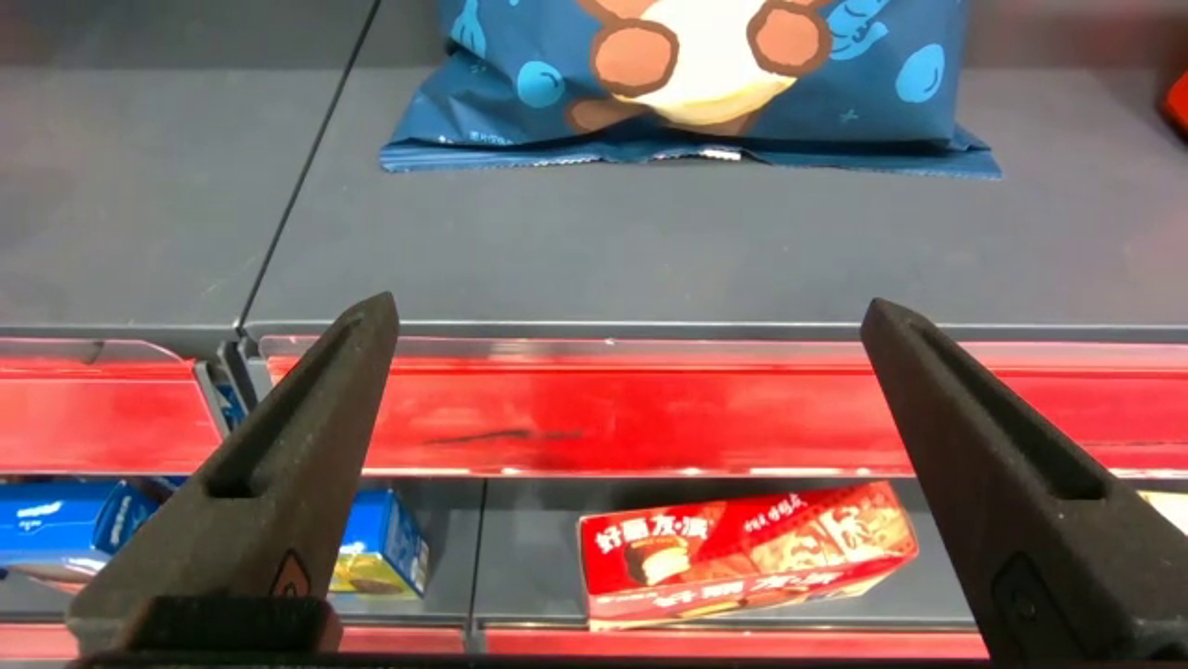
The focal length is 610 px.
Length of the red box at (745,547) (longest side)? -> 24.1 cm
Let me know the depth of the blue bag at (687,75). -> 17.8 cm
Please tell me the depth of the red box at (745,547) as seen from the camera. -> 43.3 cm
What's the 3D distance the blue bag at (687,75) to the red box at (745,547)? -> 35.2 cm
